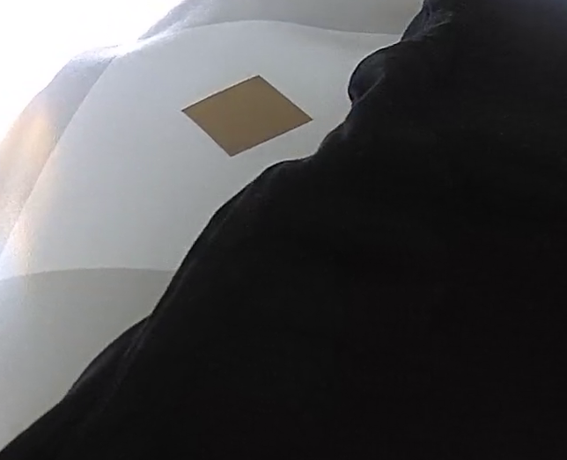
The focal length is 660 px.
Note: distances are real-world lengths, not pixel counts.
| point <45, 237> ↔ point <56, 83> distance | 13 cm. |
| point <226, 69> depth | 32 cm. |
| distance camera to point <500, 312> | 15 cm. |
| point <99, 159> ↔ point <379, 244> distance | 15 cm. |
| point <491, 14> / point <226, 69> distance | 13 cm. |
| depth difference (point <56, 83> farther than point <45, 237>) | 10 cm. |
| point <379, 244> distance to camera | 16 cm. |
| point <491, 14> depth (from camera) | 23 cm. |
